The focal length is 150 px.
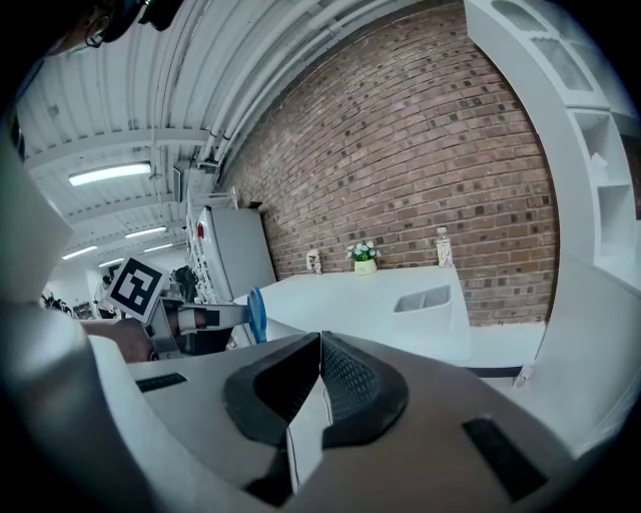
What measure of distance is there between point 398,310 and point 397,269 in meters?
0.530

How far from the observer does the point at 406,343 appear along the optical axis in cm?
26.5

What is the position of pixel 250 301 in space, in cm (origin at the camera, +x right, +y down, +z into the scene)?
(-9.5, 5.8, 19.0)

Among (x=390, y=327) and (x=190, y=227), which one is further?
(x=190, y=227)

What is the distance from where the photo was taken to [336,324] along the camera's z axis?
0.425 m

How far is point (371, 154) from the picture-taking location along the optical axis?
2.413ft

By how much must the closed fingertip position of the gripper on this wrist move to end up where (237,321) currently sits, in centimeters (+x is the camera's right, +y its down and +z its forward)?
(-10.5, 3.2, 7.3)

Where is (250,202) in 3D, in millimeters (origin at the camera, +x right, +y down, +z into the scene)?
(-674, -525, 1325)

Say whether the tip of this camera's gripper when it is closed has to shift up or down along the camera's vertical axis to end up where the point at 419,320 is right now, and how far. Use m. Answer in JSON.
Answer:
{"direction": "down", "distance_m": 0.070}

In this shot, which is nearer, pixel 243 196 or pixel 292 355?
pixel 292 355

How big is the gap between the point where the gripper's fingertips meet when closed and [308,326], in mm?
381

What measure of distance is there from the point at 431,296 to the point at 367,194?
27.10 inches

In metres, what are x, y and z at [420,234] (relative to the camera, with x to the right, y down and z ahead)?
(0.502, -0.117, 0.688)

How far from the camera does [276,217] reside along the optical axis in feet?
4.611

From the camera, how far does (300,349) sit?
0.270 ft

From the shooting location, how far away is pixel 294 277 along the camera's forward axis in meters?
1.298

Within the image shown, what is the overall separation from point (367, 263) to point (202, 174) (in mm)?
2823

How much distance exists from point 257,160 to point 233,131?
51.6 cm

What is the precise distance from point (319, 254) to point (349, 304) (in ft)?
2.184

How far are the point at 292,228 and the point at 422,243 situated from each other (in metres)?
0.991

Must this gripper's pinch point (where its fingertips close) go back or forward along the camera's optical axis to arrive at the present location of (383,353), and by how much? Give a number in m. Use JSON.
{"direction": "back", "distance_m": 0.035}

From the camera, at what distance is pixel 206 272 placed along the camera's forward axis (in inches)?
58.77

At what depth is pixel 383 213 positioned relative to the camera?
2.588 ft

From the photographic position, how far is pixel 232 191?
70.24 inches

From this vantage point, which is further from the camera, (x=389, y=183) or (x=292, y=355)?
(x=389, y=183)

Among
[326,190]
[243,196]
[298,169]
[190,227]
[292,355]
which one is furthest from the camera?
[190,227]

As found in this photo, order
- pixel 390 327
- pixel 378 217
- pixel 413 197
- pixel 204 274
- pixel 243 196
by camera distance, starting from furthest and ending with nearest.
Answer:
1. pixel 243 196
2. pixel 204 274
3. pixel 378 217
4. pixel 413 197
5. pixel 390 327
